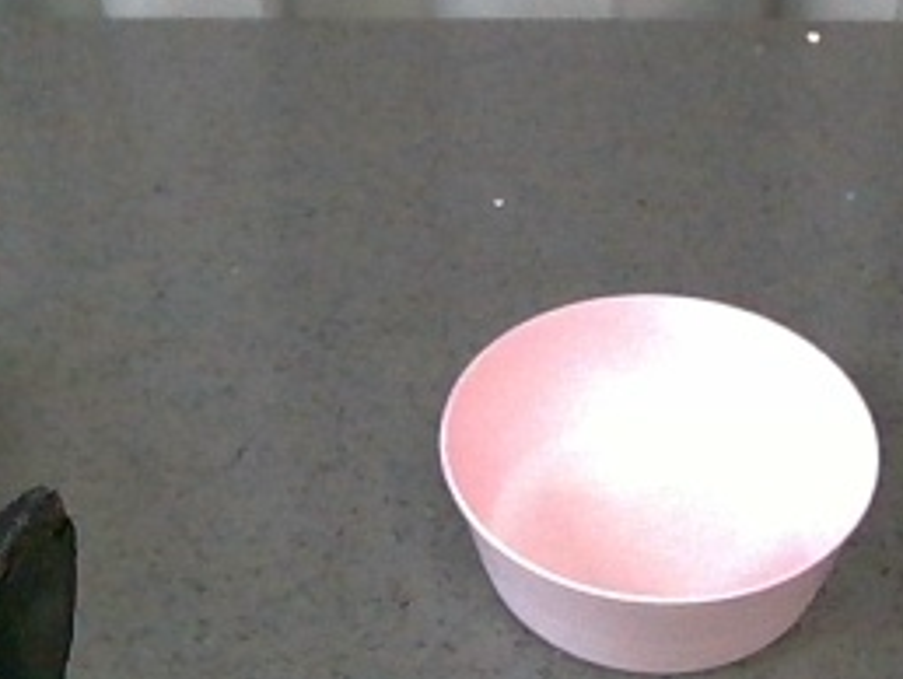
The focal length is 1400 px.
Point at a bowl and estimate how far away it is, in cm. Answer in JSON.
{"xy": [656, 453], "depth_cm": 44.1}
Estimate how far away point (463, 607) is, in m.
0.395
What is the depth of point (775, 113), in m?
0.633
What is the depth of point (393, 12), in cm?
73.3
